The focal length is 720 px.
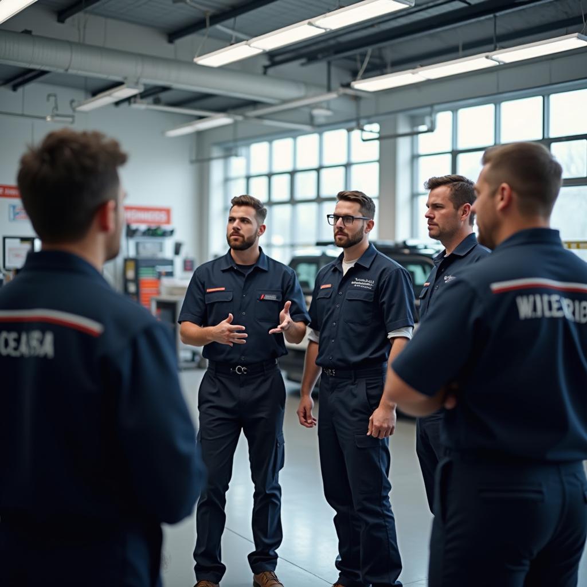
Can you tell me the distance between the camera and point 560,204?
10.0 metres

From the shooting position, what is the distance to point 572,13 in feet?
29.1

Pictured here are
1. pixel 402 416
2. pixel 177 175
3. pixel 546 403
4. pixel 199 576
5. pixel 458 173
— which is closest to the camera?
pixel 546 403

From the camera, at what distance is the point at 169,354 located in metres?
1.32

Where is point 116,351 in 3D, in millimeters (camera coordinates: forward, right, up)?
(1263, -312, -101)

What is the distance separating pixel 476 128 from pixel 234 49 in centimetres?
467

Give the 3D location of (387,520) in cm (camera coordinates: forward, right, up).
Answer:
(298, 39, -94)

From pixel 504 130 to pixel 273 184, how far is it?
530 cm

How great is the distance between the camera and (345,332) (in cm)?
312

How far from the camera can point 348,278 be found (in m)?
3.25

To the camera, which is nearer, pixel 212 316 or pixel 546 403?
pixel 546 403

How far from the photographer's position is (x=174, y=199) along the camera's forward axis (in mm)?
15250

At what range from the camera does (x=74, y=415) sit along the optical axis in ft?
4.21

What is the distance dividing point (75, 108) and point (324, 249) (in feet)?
17.0

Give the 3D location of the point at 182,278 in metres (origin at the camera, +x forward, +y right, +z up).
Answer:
(12.76, -1.97, 0.26)

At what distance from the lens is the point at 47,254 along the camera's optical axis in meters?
1.36

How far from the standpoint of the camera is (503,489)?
156 cm

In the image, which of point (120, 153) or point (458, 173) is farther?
point (458, 173)

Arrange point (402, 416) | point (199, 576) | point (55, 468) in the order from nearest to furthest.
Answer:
1. point (55, 468)
2. point (199, 576)
3. point (402, 416)

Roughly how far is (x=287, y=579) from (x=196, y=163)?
13.2 metres

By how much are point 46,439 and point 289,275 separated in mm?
2248

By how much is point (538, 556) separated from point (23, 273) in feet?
4.24

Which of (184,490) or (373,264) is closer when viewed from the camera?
(184,490)
